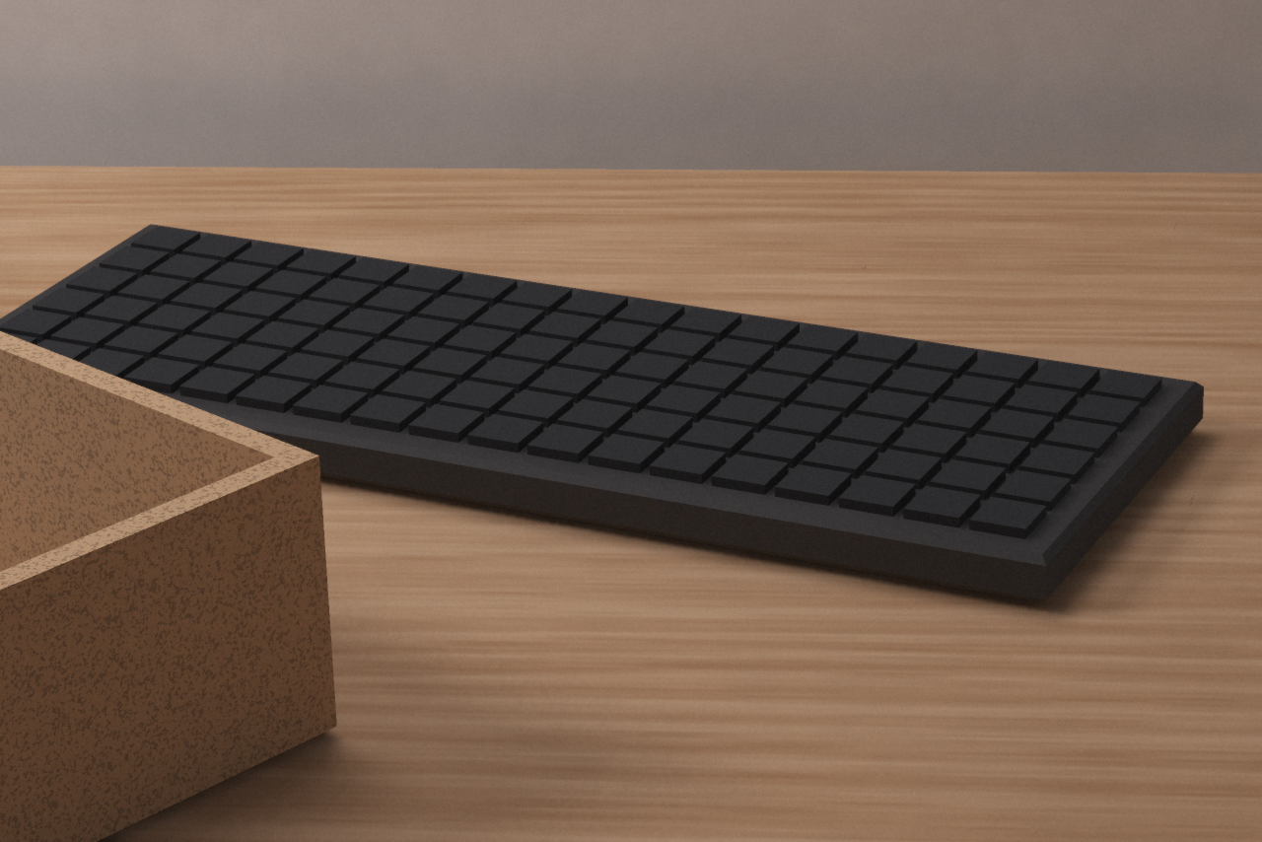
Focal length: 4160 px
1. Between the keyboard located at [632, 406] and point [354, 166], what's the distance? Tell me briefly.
Roughly 1.1 feet.
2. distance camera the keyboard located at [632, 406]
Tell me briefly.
3.9 feet or so.
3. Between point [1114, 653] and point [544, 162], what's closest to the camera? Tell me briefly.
Closer: point [1114, 653]
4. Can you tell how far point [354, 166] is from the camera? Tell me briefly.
Somewhere near 4.9 feet.
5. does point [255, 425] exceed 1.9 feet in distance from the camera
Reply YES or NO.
YES
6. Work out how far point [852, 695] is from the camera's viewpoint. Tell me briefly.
Close to 3.5 feet.
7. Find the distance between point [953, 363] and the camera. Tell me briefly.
Around 4.0 feet.
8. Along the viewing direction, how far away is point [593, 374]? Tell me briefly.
4.0 feet, roughly.
